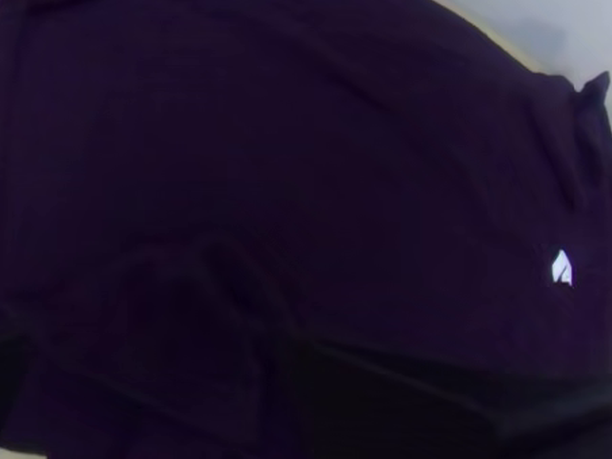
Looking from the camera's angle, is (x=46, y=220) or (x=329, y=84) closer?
(x=46, y=220)

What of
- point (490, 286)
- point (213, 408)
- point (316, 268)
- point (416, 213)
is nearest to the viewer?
point (213, 408)

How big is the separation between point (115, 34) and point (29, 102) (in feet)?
0.175

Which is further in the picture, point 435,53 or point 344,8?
point 435,53

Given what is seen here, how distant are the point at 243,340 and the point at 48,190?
113 mm

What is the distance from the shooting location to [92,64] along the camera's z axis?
0.193 m

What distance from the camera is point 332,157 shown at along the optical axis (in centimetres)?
25.5

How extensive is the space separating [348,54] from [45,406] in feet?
0.829

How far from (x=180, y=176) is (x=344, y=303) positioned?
107 millimetres

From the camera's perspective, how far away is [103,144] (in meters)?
0.195

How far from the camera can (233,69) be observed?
230mm

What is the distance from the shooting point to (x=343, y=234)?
0.251 metres

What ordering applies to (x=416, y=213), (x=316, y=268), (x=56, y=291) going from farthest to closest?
(x=416, y=213) > (x=316, y=268) > (x=56, y=291)

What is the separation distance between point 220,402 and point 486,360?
7.69 inches

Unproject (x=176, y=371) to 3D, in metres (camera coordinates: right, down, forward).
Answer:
(-0.055, 0.064, 0.196)

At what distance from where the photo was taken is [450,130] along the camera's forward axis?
1.014 feet

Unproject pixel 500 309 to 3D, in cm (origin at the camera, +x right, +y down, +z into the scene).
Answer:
(14.4, 5.5, 31.5)

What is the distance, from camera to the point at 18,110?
0.588ft

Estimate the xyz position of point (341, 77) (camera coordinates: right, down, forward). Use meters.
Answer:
(0.025, -0.088, 0.267)

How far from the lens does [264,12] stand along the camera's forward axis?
9.80 inches

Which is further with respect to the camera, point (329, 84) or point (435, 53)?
point (435, 53)

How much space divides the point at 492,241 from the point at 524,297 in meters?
0.059

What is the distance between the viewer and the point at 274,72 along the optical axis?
0.244 metres
